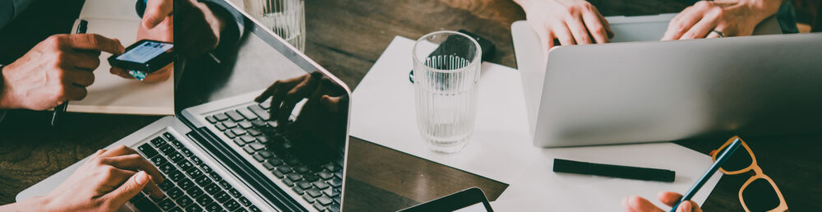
Depth to the clear glass of water at (446, 89), please. Answer in cm. -> 68.0
How far back from the lens is the black marker at (613, 171), in cm? -> 69.1
Tell me the distance from the viewpoint to the smartphone at (144, 57). Answer in cm. -> 78.4
Depth to the point at (229, 36), please. Answer in cm. -> 65.6
If you measured straight from the smartphone at (144, 57) to the black marker at (613, 171) with a ruler, what would you get, in cm? -> 55.5
Is the camera more than 100 cm away from the point at (623, 147)? -> no
